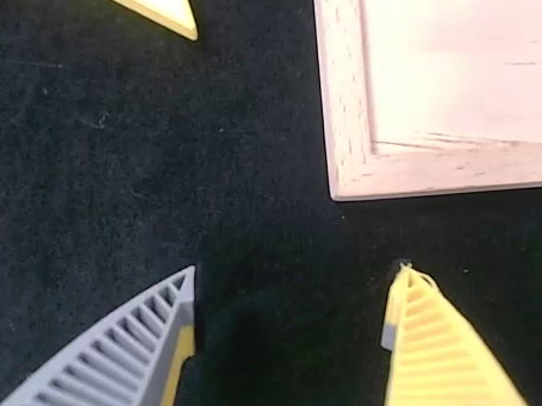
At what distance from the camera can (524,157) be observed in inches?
5.51

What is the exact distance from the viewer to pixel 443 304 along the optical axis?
11.5 centimetres

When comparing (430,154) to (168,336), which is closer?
(168,336)

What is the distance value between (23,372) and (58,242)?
1.28 inches

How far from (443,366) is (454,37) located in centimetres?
8.7

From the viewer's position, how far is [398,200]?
0.462 feet

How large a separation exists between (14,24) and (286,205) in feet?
0.279

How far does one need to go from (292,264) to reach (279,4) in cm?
6.8

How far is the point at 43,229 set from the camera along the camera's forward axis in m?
0.133

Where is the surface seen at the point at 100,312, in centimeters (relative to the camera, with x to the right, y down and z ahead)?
(-4.2, 2.7, 13.2)

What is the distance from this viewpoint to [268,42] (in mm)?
142

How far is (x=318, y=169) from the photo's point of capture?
0.140 m

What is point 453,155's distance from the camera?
5.46 inches

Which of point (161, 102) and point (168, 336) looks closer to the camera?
point (168, 336)

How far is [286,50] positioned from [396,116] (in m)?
0.033

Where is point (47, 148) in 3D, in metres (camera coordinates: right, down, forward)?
(-0.057, -0.014, 0.135)

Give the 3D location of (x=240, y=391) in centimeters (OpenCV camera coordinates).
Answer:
(-0.8, 4.6, 13.3)

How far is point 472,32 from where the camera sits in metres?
0.145

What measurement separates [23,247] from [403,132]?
3.94 inches

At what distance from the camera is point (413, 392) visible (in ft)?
0.301

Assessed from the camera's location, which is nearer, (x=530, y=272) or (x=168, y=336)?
(x=168, y=336)
